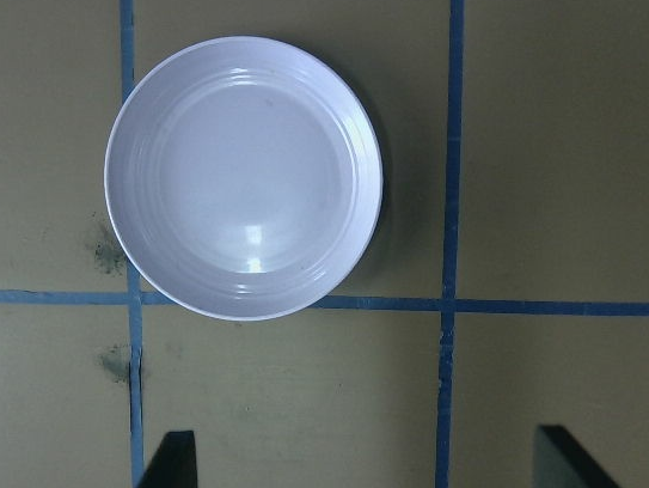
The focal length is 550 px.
Prompt: From the camera, how far is the surface at (472, 345)? Tell me briefly.
Response: Depth: 16.4 inches.

Prompt: Estimate depth: the surface at (499, 464). Tell me briefly.
Response: Somewhere near 16.7 inches.

Prompt: The surface at (51, 426) is further than the surface at (555, 18) by how much? Tell me briefly.
Response: Just about 2.5 inches.

